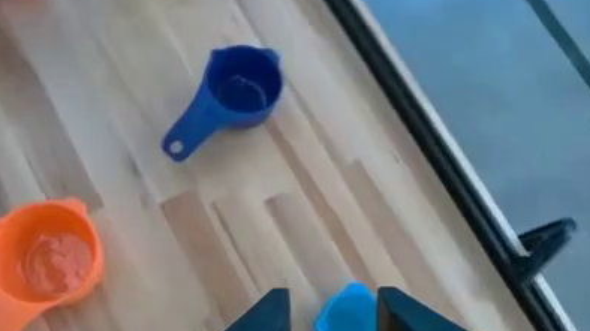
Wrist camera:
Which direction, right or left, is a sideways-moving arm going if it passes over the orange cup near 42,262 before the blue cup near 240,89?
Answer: right
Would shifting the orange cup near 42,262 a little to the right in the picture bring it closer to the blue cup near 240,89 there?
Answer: yes
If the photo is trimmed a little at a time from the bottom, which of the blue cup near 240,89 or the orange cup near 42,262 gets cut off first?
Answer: the orange cup
